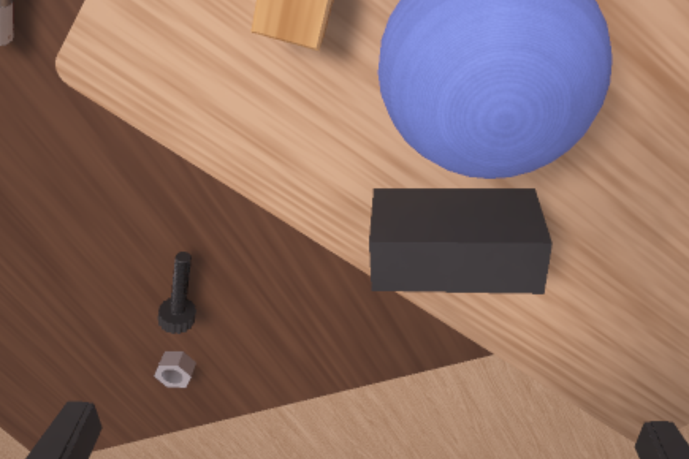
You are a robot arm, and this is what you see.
In the wrist view, the vertical jog that puts the tool tip in line with the ball at [494, 64] is 4.7 cm up.
Depth-wise, along the approach, the bolt at [178, 306] lies in front of the fingers by 14.3 cm.
The left-right offset of the nut at [175, 369] with respect to the end effector is 10.7 cm left.
To grasp the block at [458, 241], the jaws have to slide right.
The approach-axis offset between the TCP and the block at [458, 241] is 11.1 cm.
